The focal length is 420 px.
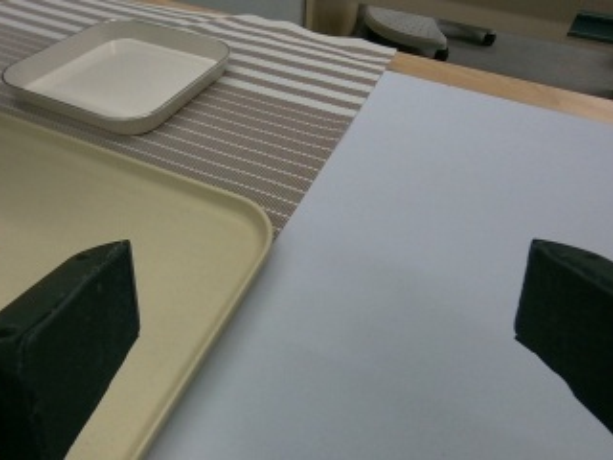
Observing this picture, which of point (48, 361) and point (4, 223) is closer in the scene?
point (48, 361)

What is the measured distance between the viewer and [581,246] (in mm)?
261

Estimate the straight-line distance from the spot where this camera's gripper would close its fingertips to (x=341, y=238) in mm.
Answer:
139

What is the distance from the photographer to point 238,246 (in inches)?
9.34

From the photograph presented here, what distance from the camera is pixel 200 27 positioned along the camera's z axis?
444 mm

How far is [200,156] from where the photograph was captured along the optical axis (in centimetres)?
29.5

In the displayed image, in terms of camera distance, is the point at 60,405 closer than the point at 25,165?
Yes

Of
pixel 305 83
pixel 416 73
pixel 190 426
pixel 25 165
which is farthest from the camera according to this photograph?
pixel 416 73

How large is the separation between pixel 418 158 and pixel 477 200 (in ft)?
0.176

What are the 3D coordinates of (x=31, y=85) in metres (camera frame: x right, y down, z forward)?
(-0.235, -0.124, 0.343)

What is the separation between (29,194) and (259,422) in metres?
0.203

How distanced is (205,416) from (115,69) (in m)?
0.324

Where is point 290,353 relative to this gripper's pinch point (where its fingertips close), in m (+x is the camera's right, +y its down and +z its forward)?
(-0.012, 0.052, 0.085)

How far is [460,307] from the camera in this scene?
0.734 ft

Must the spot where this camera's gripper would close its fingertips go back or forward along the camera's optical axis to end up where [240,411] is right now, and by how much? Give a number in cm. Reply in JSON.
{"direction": "forward", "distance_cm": 6.5}

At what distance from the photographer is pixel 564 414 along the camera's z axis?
0.617ft

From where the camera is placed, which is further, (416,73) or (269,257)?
(416,73)

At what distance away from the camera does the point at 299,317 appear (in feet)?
0.695

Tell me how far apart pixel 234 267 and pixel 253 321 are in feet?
0.110

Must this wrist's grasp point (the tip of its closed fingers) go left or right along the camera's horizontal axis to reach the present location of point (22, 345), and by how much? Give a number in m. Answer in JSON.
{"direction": "left", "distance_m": 0.044}

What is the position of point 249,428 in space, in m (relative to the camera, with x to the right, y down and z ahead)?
(-0.024, 0.083, 0.173)

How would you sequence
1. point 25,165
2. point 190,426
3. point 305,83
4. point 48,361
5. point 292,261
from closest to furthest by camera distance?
point 48,361, point 190,426, point 292,261, point 25,165, point 305,83

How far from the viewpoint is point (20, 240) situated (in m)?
0.229

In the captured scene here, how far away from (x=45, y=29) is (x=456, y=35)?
1880 mm

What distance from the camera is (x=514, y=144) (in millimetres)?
330

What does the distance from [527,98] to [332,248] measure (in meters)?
0.287

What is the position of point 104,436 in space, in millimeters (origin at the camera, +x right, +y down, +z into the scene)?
(-82, 84, 165)
